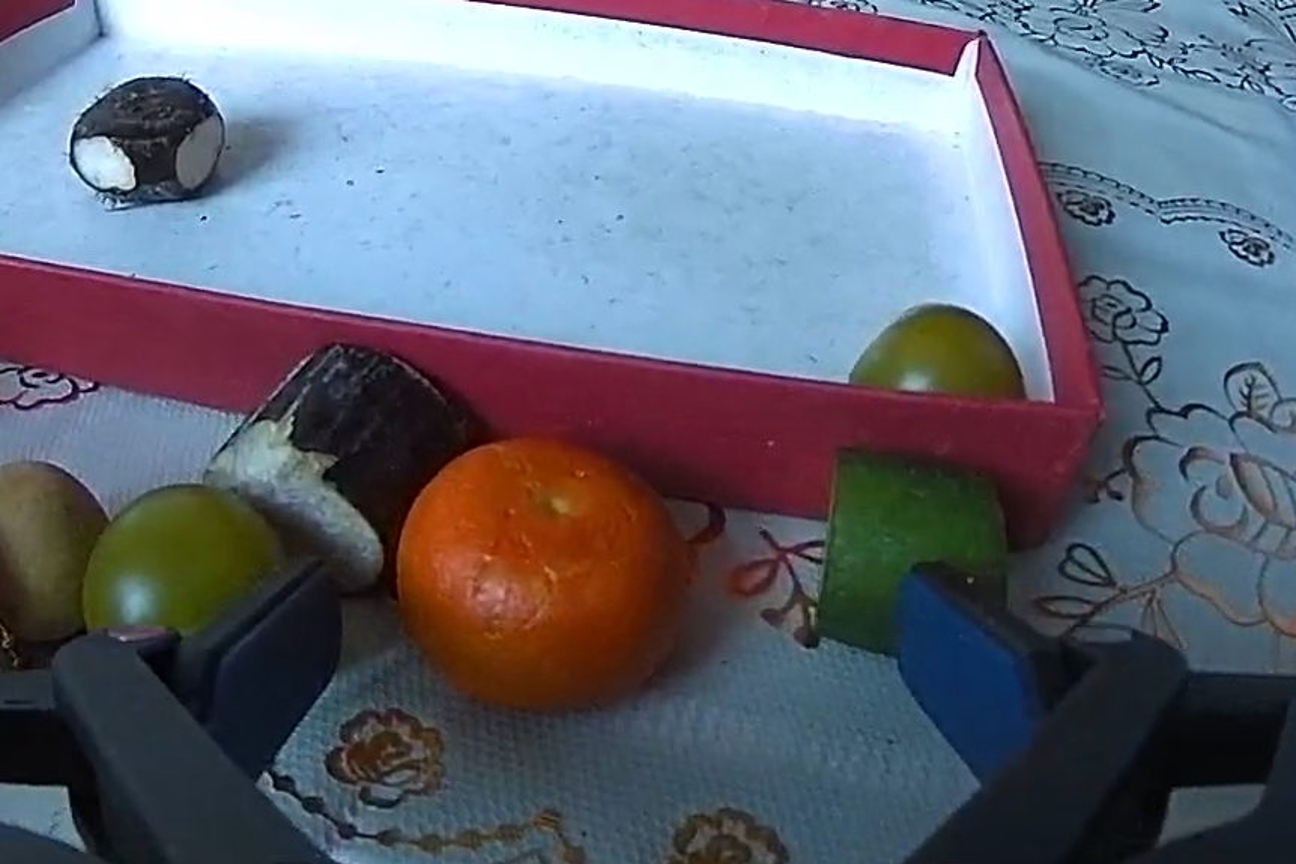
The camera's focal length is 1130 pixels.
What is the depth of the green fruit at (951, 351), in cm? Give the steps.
True size ≈ 2.7 cm
Edges: (870, 343), (1015, 358)
Size in the image = √((1015 - 870)² + (358 - 343)²) = 146 px
Depth = focal length × true size / size in the image = 1130 × 2.7 / 146 = 20.9 cm
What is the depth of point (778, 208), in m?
0.29
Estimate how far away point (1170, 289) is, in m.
0.28
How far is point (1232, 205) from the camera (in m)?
0.33
